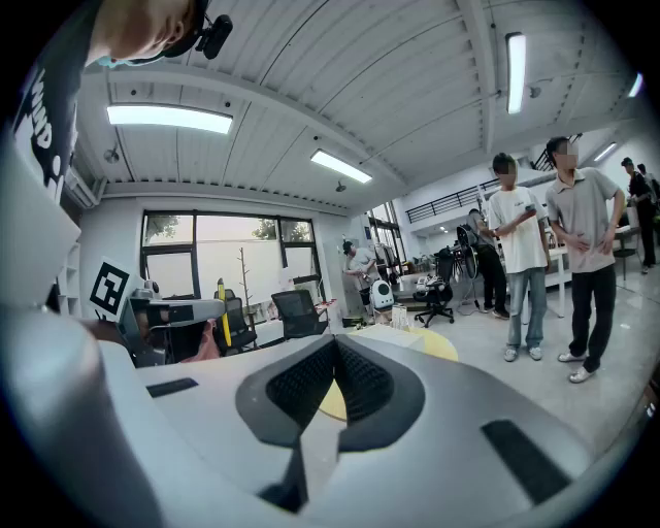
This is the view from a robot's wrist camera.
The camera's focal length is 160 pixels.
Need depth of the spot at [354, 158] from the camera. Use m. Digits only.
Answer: 2.378
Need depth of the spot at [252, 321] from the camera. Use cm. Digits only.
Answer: 210.1
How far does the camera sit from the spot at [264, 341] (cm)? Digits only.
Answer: 261.7
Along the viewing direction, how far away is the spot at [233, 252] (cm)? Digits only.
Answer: 271.9
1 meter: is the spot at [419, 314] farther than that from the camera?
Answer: Yes.
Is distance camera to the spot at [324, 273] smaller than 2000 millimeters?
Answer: No.
